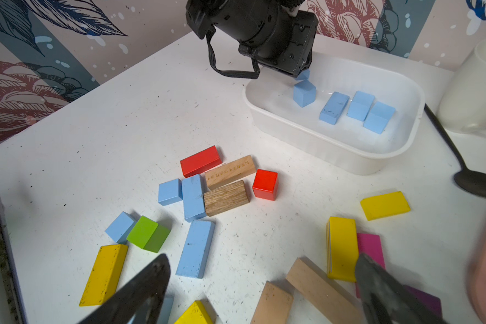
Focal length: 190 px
**Question:** Give the distance from the end effector fingertips to the green block at (147, 236). (Unit: cm)
**Answer:** I'd put it at 19.7 centimetres.

**Question:** Report fingertip-to-blue block at (193, 260) range. (Unit: cm)
**Answer:** Around 16.3 centimetres, I'd say.

**Question:** how far to strafe and how far to raise or lower to aim at the white plastic tray at (356, 77)
(Unit: cm)
**Answer:** Needs 15.6 centimetres to the right and 6.1 centimetres up to point at the white plastic tray at (356, 77).

**Question:** How would the gripper need to translate, in its own coordinates, for its tips to touch the blue cube at (380, 114) (cm)?
**Answer:** It's 17.8 centimetres to the right, 1.5 centimetres up and 21.9 centimetres forward.

**Question:** Looking down the gripper's axis, how far ahead of the tips is the white plastic tray at (356, 77) (cm)?
**Answer:** 27.6 centimetres ahead.

